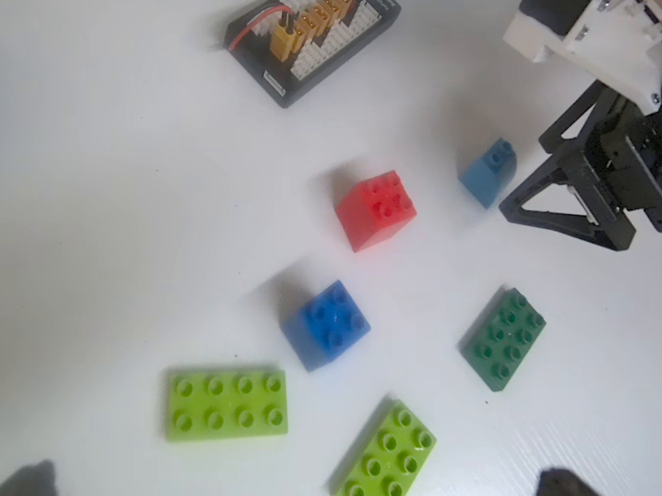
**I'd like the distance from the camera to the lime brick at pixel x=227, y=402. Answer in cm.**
26.4

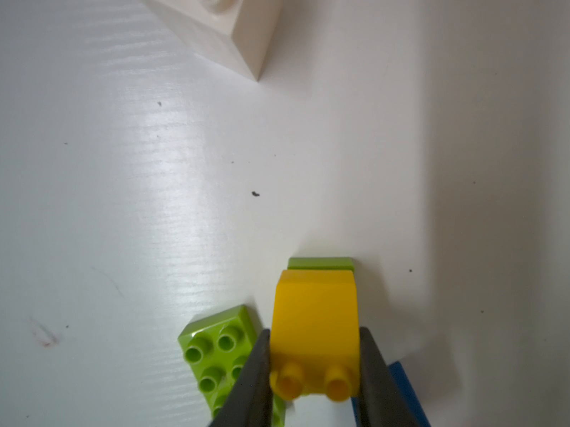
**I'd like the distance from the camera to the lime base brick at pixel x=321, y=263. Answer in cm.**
11.2

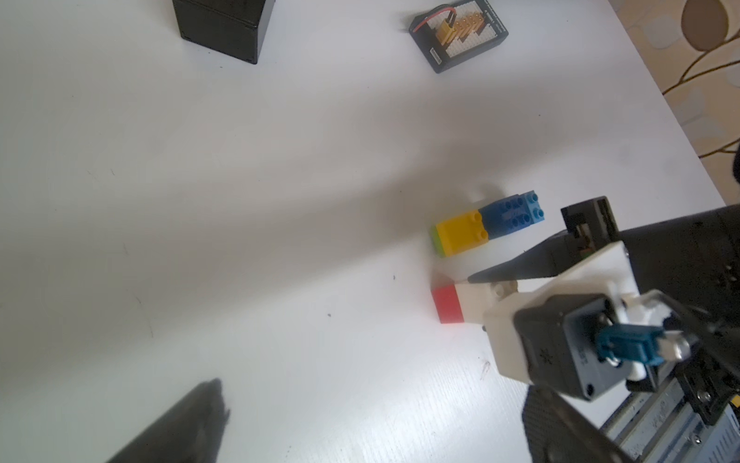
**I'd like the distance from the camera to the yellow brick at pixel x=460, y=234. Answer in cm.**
29.6

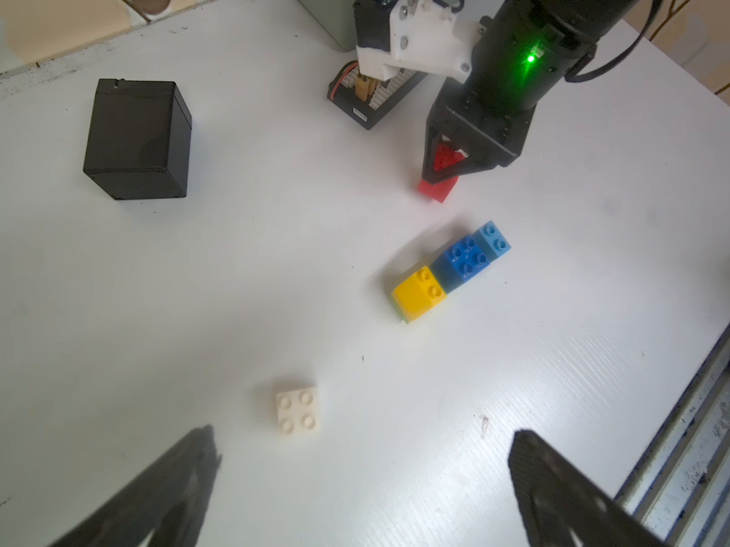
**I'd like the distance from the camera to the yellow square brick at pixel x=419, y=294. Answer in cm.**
26.8

